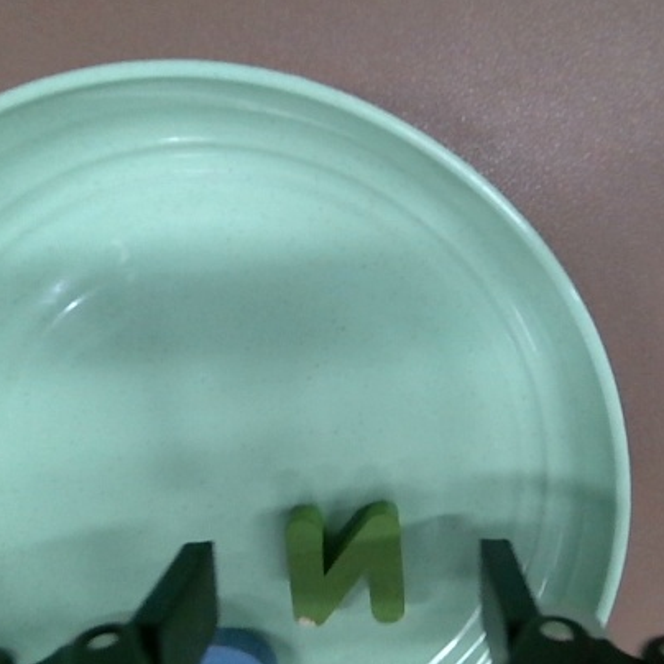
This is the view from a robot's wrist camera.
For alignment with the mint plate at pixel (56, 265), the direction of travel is left.
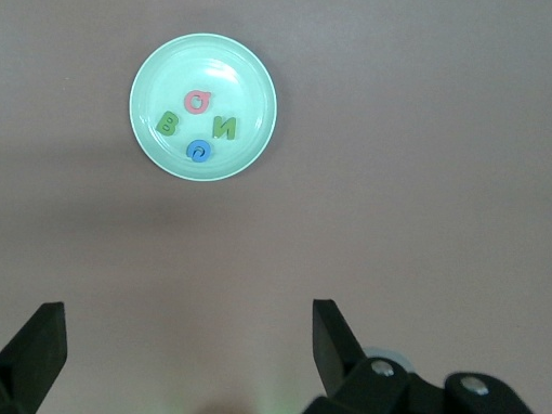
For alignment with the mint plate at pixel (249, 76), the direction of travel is right.
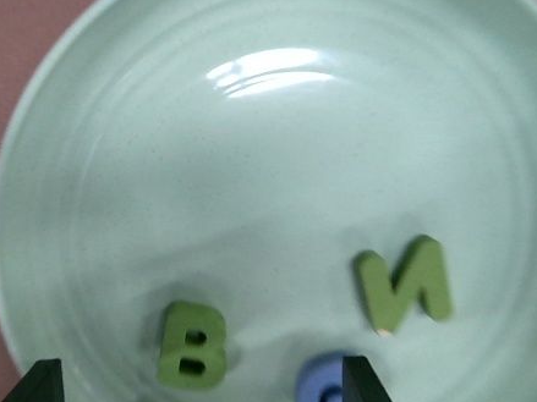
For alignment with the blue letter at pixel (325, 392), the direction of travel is right.
